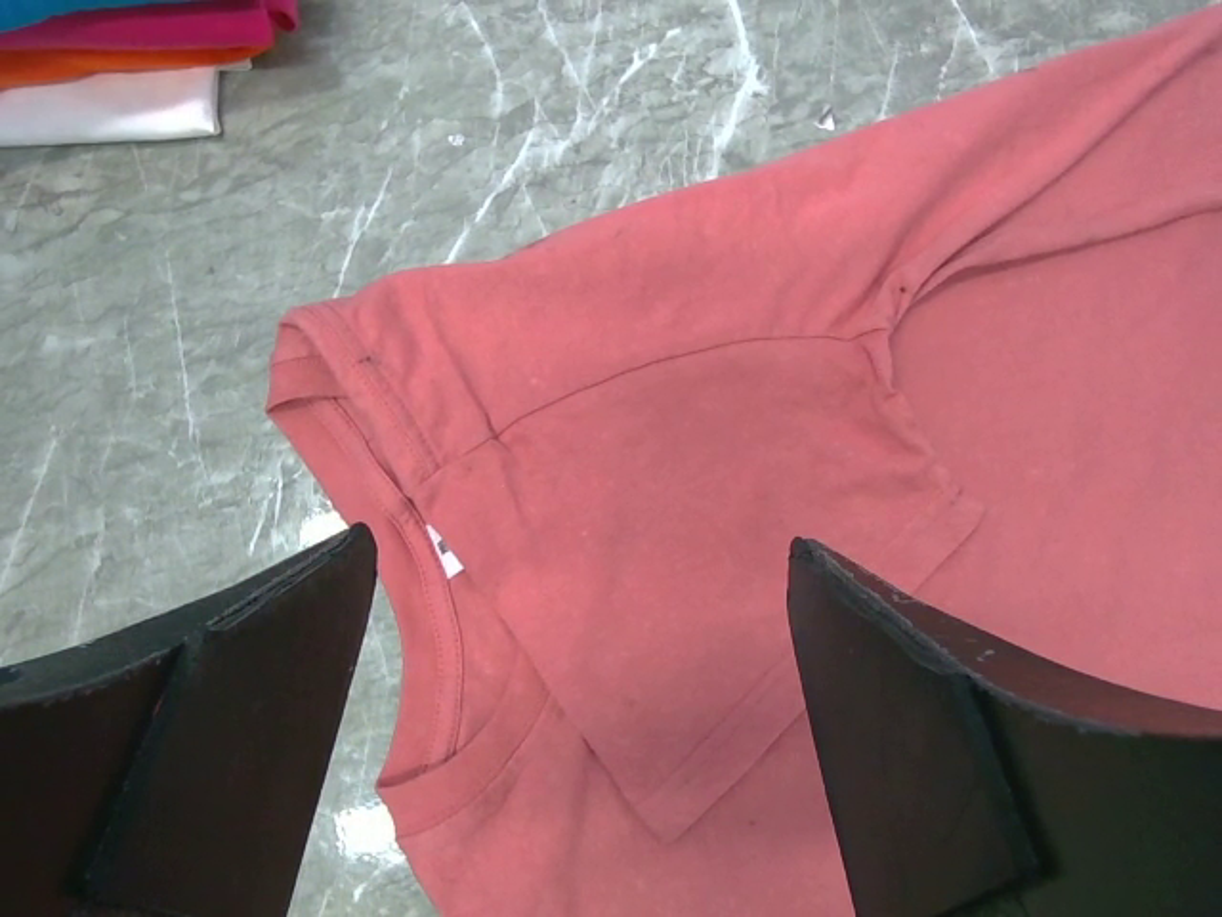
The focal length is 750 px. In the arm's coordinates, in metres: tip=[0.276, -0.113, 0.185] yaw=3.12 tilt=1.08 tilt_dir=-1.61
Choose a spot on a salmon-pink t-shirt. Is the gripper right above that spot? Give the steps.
Salmon-pink t-shirt: pixel (617, 409)
Going straight down, the gripper lands at: (578, 586)
Error right in the picture ~ 0.015 m
Error up in the picture ~ 0.077 m
Picture right, in the arm's axes = (cos(yaw), sin(yaw)) = (cos(3.12), sin(3.12)) = (-1.000, 0.022)
Picture up, in the arm's axes = (-sin(yaw), cos(yaw)) = (-0.022, -1.000)
Move = error right * picture right + error up * picture up = 0.015 * (-1.000, 0.022) + 0.077 * (-0.022, -1.000) = (-0.017, -0.077) m
New position = tip + move = (0.276, -0.113) + (-0.017, -0.077) = (0.259, -0.190) m
Distance to move = sqrt((-0.017)**2 + (-0.077)**2) = 0.079 m
Lined up (within 0.02 m)? 0.079 >= 0.02, so no
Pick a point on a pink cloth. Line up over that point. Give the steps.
Pink cloth: pixel (73, 33)
Going straight down, the gripper lands at: (578, 586)
Error right in the picture ~ -0.211 m
Error up in the picture ~ 0.216 m
Picture right, in the arm's axes = (cos(yaw), sin(yaw)) = (cos(3.12), sin(3.12)) = (-1.000, 0.022)
Picture up, in the arm's axes = (-sin(yaw), cos(yaw)) = (-0.022, -1.000)
Move = error right * picture right + error up * picture up = -0.211 * (-1.000, 0.022) + 0.216 * (-0.022, -1.000) = (0.206, -0.221) m
New position = tip + move = (0.276, -0.113) + (0.206, -0.221) = (0.482, -0.334) m
Distance to move = sqrt(0.206**2 + (-0.221)**2) = 0.302 m
Lined up before moving (within 0.02 m)? 0.302 >= 0.02, so no
